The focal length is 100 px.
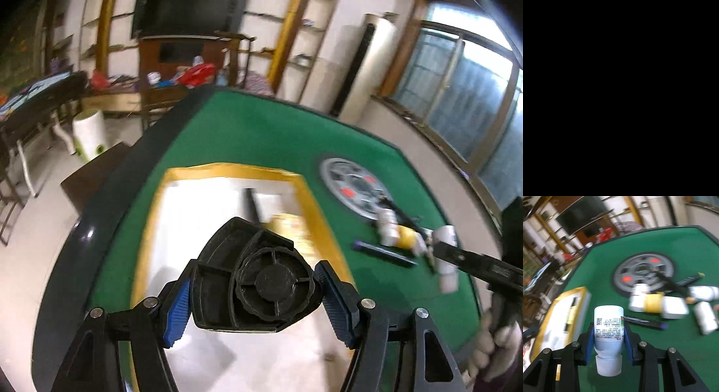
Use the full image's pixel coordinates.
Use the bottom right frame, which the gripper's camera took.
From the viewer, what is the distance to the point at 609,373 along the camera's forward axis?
0.083 m

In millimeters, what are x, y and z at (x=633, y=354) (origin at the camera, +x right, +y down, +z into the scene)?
(11, 46, 66)

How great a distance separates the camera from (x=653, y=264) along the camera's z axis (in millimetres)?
310

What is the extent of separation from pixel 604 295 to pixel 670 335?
0.223 m

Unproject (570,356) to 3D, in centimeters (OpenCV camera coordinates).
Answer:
(-3.6, 4.6, 5.4)

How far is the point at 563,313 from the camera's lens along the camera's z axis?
309 millimetres

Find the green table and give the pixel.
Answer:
(690, 359)

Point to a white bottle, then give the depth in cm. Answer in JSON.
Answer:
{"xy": [609, 327], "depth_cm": 9.4}

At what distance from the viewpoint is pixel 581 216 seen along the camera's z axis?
158.3cm

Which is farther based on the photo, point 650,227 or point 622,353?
point 650,227

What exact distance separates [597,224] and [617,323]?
8.029 feet

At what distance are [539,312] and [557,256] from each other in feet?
6.130

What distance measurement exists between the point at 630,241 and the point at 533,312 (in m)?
2.110

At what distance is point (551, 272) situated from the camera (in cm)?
147.1

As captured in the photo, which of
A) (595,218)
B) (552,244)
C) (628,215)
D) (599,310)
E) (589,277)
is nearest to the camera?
(599,310)

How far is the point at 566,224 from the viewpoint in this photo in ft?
5.624

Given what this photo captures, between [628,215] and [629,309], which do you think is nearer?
[629,309]

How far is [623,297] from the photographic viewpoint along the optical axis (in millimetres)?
277

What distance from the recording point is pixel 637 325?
0.690 ft
